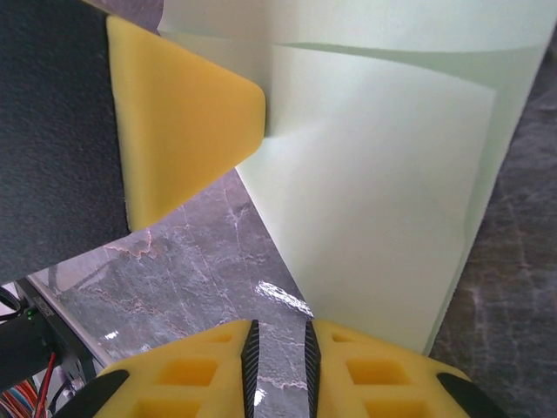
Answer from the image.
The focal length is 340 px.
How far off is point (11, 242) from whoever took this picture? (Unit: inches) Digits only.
2.1

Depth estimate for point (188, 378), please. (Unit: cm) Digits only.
7.2

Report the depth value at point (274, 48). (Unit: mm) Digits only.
78

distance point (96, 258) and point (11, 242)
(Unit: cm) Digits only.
17.3

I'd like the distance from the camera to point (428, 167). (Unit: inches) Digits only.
2.5

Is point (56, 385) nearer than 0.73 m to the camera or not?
yes

